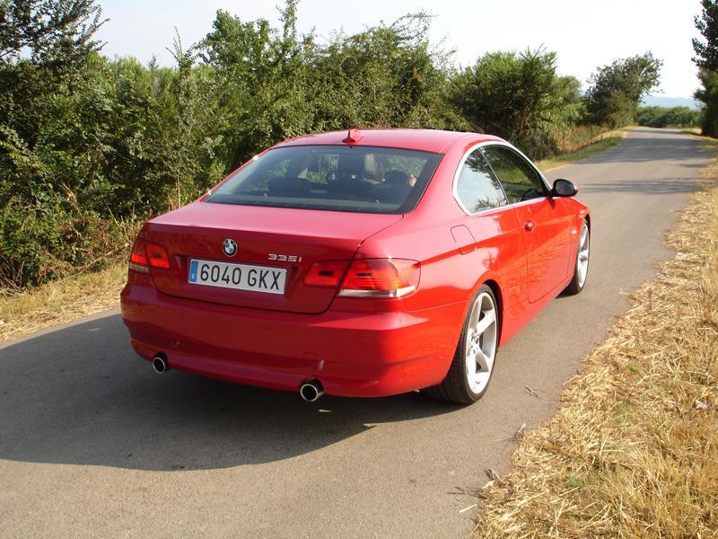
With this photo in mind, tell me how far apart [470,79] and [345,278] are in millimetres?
29645

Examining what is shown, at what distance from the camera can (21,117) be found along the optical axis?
8492 millimetres

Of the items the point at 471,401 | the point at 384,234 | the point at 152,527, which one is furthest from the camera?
the point at 471,401

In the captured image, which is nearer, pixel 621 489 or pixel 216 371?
pixel 621 489

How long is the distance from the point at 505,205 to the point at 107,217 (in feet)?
20.0

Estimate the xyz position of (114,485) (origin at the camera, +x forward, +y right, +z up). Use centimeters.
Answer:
(317, -109, -96)

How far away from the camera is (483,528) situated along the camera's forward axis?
2826 mm

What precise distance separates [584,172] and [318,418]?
1960 centimetres

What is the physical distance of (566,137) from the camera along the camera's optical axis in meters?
38.2

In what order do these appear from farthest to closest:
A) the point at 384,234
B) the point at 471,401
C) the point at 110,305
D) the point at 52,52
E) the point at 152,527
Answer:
the point at 52,52 > the point at 110,305 > the point at 471,401 > the point at 384,234 > the point at 152,527

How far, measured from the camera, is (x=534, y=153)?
3209 cm

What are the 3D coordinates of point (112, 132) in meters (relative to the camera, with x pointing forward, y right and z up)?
(9.06, -3.14, 1.75)

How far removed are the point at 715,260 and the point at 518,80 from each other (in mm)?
24156

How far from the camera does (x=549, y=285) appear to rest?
217 inches

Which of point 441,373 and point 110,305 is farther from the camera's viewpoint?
point 110,305

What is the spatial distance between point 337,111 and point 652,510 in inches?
511

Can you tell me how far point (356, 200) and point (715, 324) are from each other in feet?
10.6

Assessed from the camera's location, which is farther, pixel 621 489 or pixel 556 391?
pixel 556 391

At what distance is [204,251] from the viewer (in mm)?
3598

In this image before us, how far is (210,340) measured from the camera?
11.7 ft

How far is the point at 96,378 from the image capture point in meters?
4.55

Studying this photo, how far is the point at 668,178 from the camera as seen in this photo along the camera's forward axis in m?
19.5

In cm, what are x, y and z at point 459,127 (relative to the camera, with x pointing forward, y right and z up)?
(2344, 333, 469)
